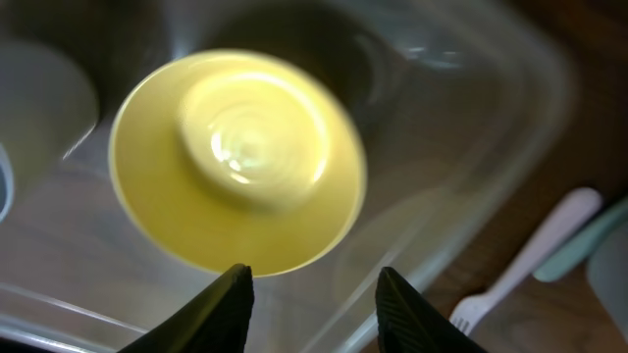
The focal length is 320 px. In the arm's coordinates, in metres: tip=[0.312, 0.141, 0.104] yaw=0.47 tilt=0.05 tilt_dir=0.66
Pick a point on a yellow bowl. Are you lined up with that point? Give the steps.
Yellow bowl: pixel (249, 201)
Where the gripper would land: (304, 162)
Error right in the image ≈ -0.034 m
Error up in the image ≈ -0.027 m
Image right, in the arm's axes = (cos(yaw), sin(yaw)) = (cos(0.47), sin(0.47)) = (0.892, 0.453)
Image up, in the arm's axes = (-sin(yaw), cos(yaw)) = (-0.453, 0.892)
Move = error right × image right + error up × image up = -0.034 × (0.892, 0.453) + (-0.027) × (-0.453, 0.892) = (-0.018, -0.039) m
Target = tip + move = (0.312, 0.141) + (-0.018, -0.039) = (0.294, 0.102) m
Distance to move = √((-0.018)² + (-0.039)²) = 0.043 m
Lined up (within 0.02 m)? 0.043 ≥ 0.02, so no
